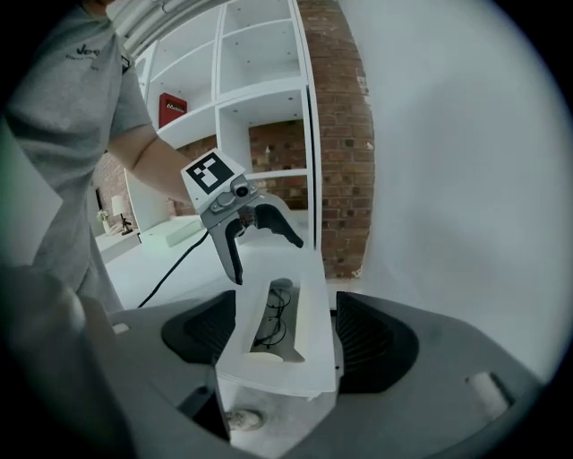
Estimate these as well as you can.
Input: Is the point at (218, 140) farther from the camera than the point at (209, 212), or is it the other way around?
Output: the point at (218, 140)
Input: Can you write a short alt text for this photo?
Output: A person in a grey T-shirt holds a gripper near a pair of glasses in an open case.
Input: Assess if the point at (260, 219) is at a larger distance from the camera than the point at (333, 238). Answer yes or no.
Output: no
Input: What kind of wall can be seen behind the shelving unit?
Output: A brick wall
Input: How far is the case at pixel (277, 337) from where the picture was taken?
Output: 19.1 cm
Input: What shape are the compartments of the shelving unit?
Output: Roughly rectangular
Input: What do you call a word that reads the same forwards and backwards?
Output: A palindrome
